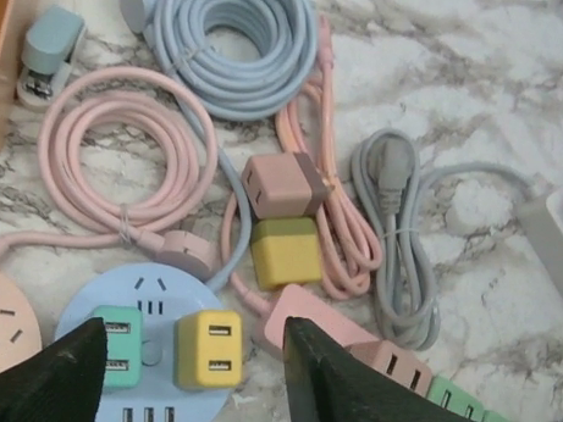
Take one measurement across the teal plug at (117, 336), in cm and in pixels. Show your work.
Real size ≈ 3.9 cm
Edges: (117, 306), (117, 388)
Size in pixels = 388 - 306 = 82 px
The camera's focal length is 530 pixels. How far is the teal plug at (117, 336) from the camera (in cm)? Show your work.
Depth = focal length · real size / size in pixels = 530 · 3.9 / 82 = 25.2 cm
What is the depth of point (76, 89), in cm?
32.2
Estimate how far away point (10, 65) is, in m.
0.30
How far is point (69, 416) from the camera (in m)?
0.11
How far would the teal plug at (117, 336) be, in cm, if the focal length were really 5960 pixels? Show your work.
Depth = focal length · real size / size in pixels = 5960 · 3.9 / 82 = 283.5 cm
